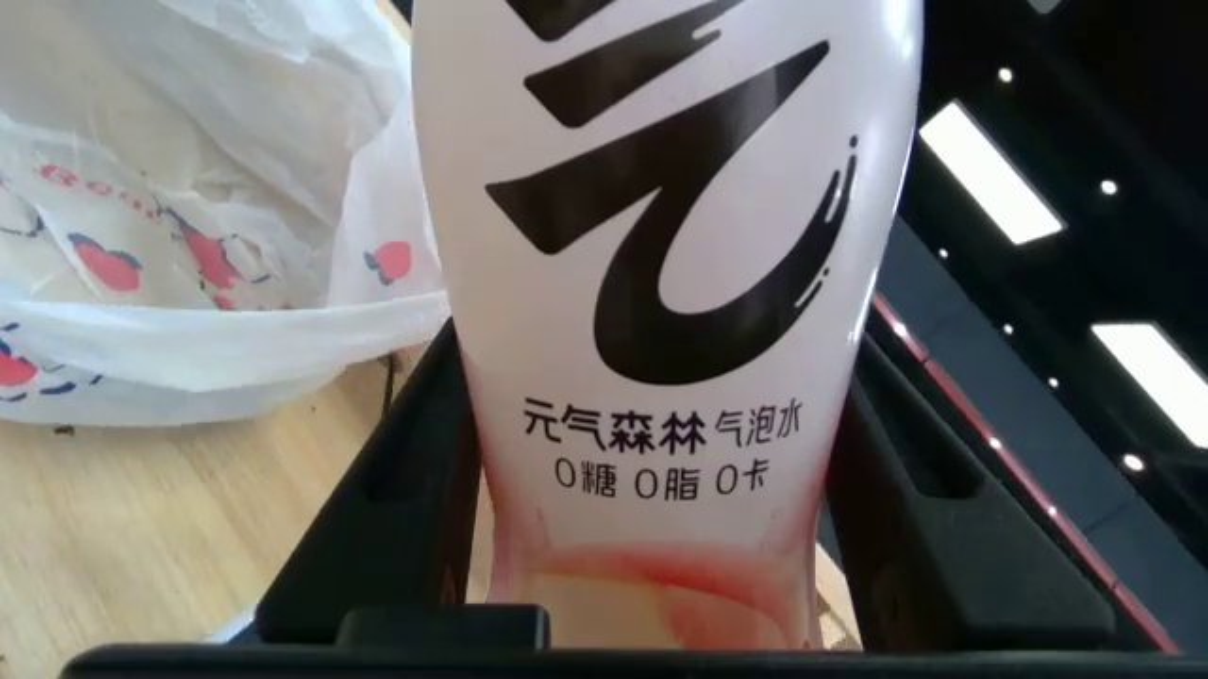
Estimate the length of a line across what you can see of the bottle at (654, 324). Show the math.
True span ≈ 5.4 cm
Endpoints: (455, 324), (863, 324)
Span in pixels = 863 - 455 = 408 px
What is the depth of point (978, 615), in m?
0.063
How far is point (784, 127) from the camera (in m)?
0.063
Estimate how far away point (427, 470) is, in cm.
8.2
